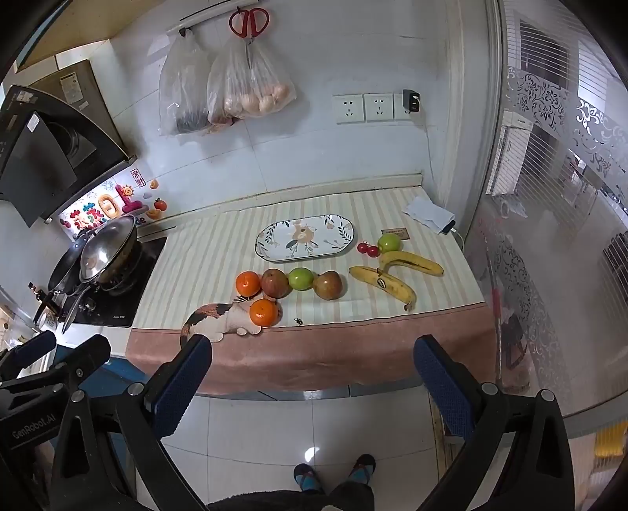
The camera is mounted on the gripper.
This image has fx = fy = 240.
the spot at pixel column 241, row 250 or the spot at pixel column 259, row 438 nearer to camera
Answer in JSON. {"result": "spot at pixel column 241, row 250"}
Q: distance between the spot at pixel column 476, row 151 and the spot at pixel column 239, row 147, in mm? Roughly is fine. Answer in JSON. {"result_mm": 729}
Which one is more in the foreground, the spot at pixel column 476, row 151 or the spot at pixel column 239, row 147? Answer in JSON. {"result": "spot at pixel column 476, row 151"}
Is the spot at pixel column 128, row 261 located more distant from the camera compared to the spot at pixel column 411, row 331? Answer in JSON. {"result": true}
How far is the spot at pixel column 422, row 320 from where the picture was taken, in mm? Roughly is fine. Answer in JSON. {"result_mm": 481}
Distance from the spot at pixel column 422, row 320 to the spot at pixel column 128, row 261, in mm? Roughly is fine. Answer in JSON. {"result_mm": 912}
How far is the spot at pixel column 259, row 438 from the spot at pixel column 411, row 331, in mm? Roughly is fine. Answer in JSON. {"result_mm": 1018}
